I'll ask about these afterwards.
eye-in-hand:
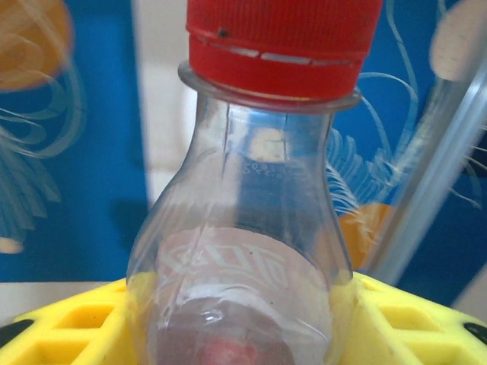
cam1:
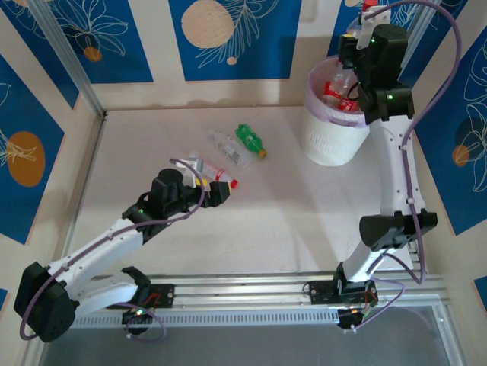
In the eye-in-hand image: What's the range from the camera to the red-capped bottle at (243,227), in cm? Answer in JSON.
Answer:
{"result_cm": 6.7}
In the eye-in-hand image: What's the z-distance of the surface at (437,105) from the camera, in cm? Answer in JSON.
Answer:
{"result_cm": 38.6}
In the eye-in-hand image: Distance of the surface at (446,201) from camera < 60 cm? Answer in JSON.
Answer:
{"result": true}
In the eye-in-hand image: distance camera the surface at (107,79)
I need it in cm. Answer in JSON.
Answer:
{"result_cm": 33.5}
